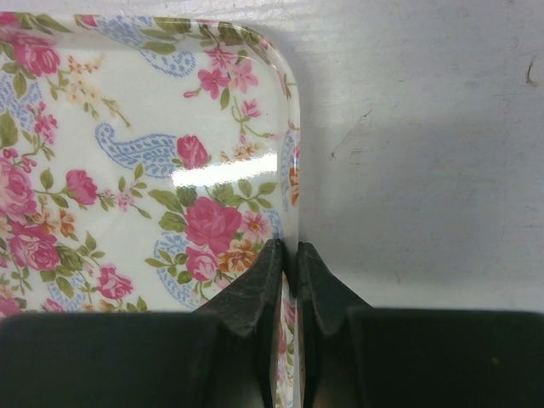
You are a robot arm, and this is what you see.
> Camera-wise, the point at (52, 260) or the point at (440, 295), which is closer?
the point at (440, 295)
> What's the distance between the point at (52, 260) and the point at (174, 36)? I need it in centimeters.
12.3 centimeters
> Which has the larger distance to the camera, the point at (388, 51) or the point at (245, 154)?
the point at (245, 154)
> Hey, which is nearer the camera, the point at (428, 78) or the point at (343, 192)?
the point at (428, 78)
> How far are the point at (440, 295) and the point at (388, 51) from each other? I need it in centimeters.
9.6 centimeters
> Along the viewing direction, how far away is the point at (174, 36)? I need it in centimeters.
12.6 centimeters
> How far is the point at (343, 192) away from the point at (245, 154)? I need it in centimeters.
4.0 centimeters
